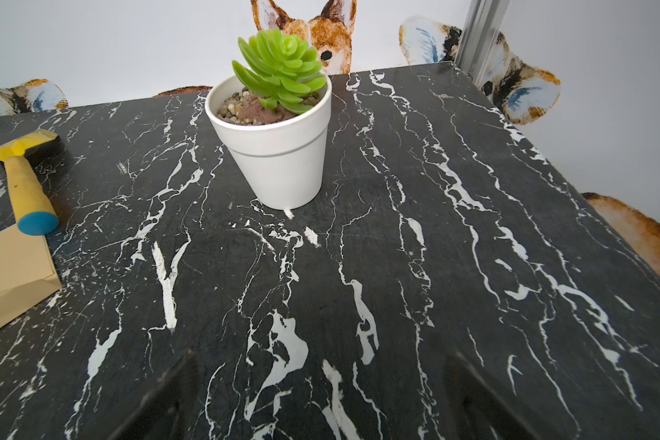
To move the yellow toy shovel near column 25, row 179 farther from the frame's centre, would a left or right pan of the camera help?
right

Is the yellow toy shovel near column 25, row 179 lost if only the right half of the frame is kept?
yes

